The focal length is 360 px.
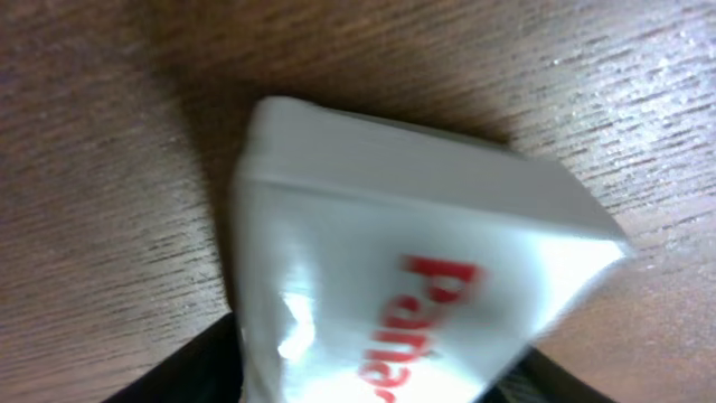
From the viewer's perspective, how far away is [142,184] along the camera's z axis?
70 millimetres

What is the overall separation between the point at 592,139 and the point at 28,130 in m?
0.103

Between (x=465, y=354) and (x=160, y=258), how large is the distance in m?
0.069

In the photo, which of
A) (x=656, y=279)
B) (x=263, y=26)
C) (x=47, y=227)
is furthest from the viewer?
(x=656, y=279)

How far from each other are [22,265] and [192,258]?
3.8cm

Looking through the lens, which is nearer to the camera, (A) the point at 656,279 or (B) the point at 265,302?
(B) the point at 265,302

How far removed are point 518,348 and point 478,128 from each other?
0.131 feet

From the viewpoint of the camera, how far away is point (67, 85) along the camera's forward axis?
58 millimetres

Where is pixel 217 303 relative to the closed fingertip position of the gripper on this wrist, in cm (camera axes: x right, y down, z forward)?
(-3.6, -0.7, 0.0)

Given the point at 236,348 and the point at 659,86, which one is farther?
the point at 236,348

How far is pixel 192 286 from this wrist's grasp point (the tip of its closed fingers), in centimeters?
4.3

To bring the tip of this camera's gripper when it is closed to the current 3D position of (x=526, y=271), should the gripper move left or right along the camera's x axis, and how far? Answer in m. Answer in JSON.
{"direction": "right", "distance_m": 0.026}

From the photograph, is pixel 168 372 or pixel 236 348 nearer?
pixel 168 372

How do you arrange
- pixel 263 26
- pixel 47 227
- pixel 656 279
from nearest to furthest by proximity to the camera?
1. pixel 263 26
2. pixel 47 227
3. pixel 656 279

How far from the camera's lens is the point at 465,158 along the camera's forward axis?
61 mm

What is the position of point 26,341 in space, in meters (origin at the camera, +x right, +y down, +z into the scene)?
(-0.093, 0.039, 0.100)

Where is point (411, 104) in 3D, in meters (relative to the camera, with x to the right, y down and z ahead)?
(0.009, -0.017, 0.064)

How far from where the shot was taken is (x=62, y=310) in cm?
9.3

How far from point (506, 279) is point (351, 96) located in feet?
0.127

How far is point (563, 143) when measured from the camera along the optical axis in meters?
0.071

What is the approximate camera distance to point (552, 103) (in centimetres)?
6.6

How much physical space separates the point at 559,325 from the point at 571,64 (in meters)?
0.086

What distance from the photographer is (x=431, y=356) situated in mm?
60

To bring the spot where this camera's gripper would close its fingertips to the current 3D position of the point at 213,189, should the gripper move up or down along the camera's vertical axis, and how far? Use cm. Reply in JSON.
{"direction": "up", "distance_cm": 3.6}

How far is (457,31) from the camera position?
0.057 m

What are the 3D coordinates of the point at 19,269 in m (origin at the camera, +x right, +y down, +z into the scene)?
(-0.078, 0.015, 0.082)

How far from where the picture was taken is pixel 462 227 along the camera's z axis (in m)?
0.050
